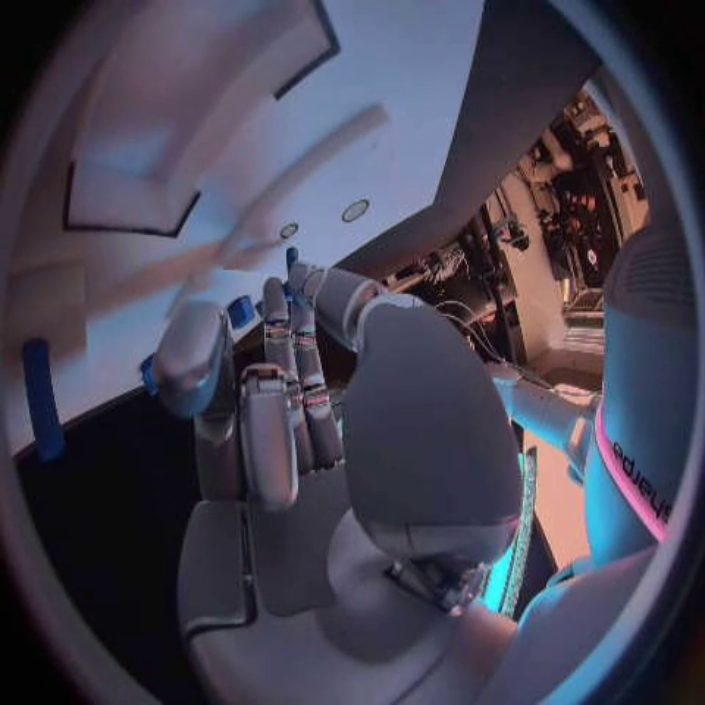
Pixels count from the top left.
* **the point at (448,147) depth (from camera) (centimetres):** 10.4
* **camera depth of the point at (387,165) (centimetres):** 10.3
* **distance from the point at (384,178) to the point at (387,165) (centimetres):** 1.2
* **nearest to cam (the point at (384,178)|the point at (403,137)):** point at (403,137)
